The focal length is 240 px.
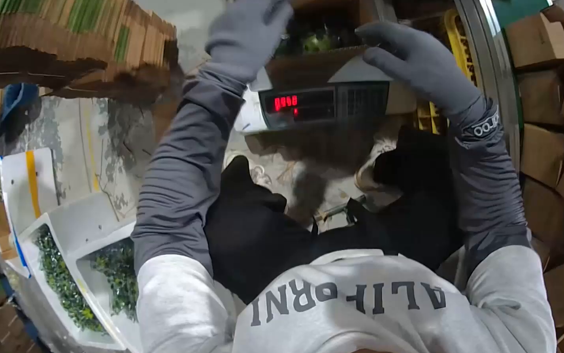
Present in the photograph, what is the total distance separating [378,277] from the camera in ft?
0.713

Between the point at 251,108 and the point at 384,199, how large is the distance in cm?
47.1

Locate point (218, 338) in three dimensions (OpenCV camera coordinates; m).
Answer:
(-0.063, 0.153, 0.190)

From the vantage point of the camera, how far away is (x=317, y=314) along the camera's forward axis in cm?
19.9

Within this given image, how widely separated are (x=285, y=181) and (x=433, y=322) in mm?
586

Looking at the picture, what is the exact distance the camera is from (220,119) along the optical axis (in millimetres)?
256

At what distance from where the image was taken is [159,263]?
214 millimetres

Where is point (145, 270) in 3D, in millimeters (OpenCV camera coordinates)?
(-144, 95, 211)

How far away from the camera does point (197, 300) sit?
206 millimetres

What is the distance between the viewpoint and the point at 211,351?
0.163 meters

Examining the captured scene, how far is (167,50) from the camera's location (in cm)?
61.2

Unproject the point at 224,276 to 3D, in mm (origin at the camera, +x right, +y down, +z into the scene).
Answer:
(-79, 133, 302)

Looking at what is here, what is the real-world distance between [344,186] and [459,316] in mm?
571

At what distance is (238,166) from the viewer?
546 millimetres

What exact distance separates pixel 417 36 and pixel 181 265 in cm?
34.7

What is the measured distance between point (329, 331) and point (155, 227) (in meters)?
0.205

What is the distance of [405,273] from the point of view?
0.212m

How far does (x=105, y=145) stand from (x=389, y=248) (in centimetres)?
90.5
